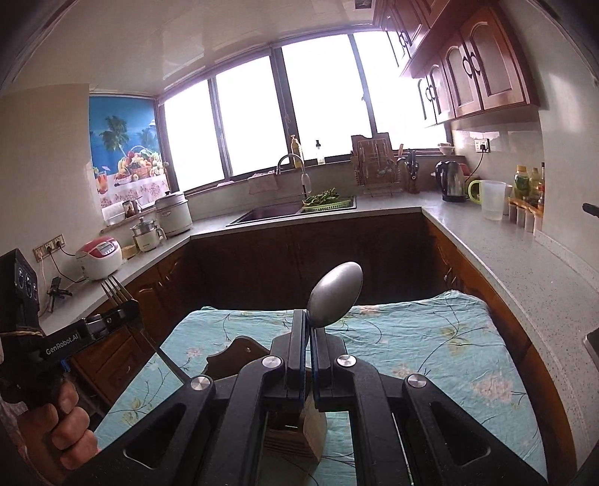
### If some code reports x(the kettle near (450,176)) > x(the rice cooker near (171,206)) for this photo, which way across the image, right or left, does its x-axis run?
right

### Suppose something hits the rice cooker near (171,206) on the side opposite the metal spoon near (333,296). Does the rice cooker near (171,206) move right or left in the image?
right

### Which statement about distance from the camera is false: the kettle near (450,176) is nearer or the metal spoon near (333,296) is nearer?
the kettle is nearer

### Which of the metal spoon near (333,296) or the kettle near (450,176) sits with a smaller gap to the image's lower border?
the metal spoon

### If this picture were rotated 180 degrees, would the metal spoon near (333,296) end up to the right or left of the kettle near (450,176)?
right

